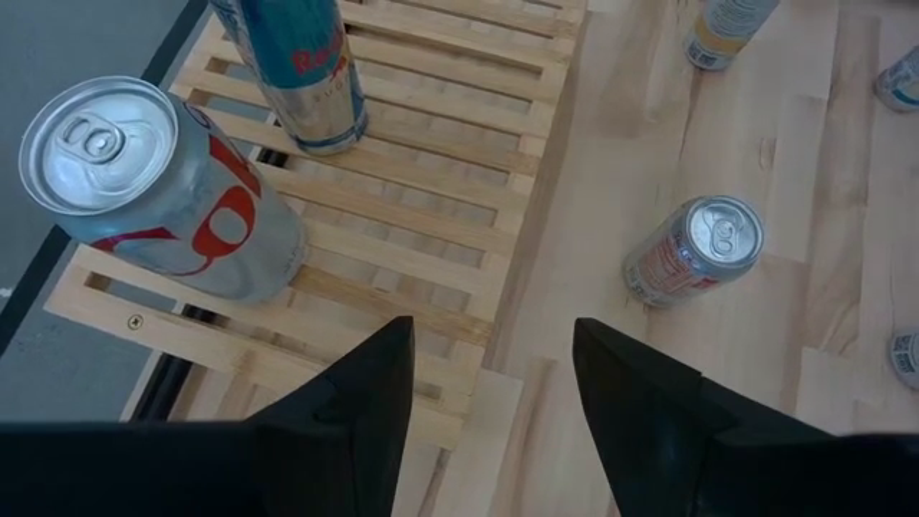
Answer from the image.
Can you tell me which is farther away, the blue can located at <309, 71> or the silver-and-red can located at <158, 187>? The blue can sits farther back.
